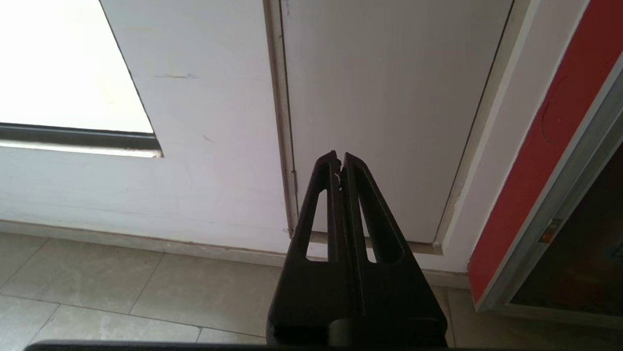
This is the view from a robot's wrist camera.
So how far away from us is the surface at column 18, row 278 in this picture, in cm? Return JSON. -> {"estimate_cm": 144.3}
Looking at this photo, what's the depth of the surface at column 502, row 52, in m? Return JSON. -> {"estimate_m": 0.759}
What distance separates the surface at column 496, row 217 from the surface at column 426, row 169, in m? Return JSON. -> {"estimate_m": 0.248}
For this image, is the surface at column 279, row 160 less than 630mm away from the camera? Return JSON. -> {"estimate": false}
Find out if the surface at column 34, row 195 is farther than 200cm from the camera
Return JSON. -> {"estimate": false}
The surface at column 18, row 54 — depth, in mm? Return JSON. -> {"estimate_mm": 1027}
